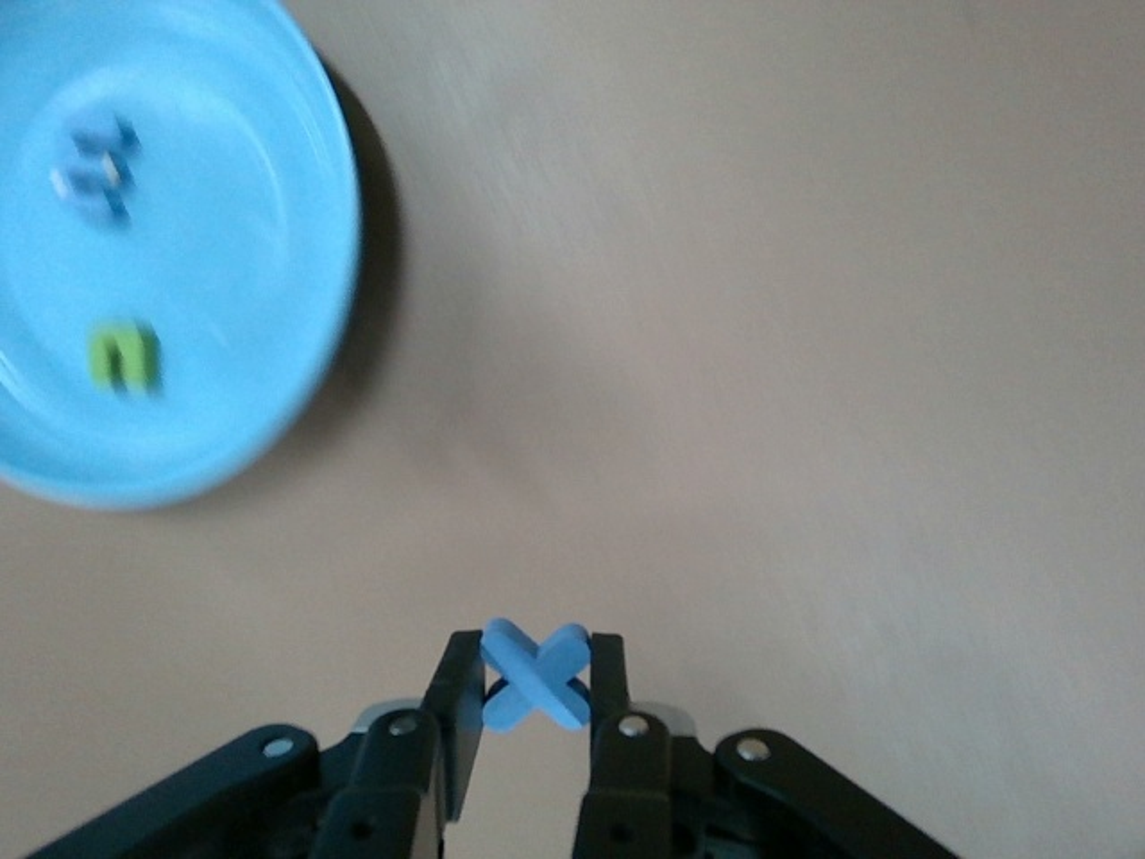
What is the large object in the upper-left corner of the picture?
A blue plate or shallow bowl
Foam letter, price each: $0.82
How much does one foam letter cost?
One foam letter costs $0.82.
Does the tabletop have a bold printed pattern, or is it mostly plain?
Mostly plain
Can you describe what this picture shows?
A black gripper holds a blue X-shaped piece above a plain greyish-beige surface, with a round blue dish holding small blue and green pieces at the upper left.
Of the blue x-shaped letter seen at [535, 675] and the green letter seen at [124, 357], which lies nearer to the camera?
Should be the blue x-shaped letter.
